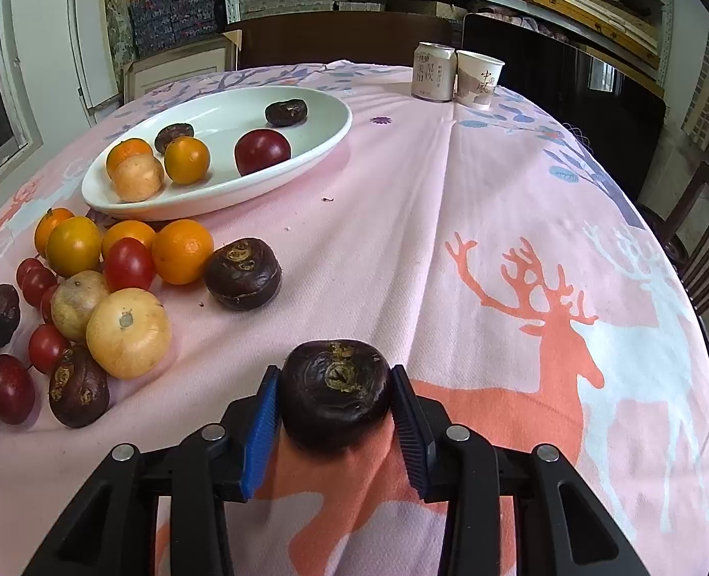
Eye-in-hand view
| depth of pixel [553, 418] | 4.4 in |
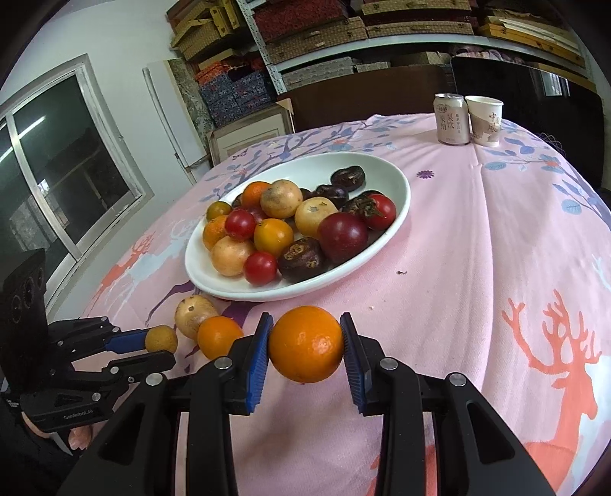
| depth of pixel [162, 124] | 43.4 in |
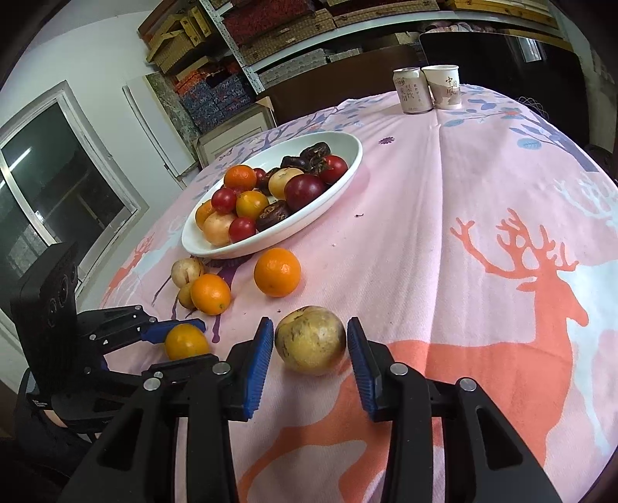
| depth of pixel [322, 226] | 8.8 in |
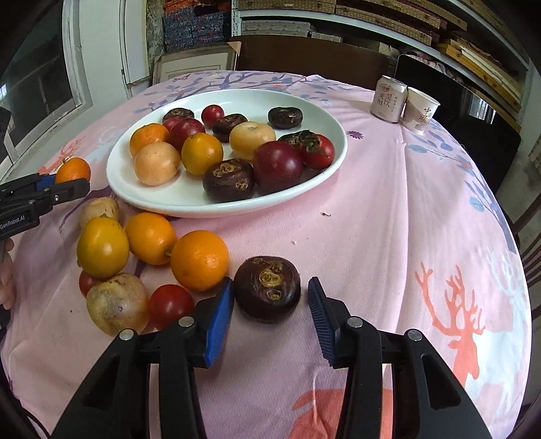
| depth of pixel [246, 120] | 8.4 in |
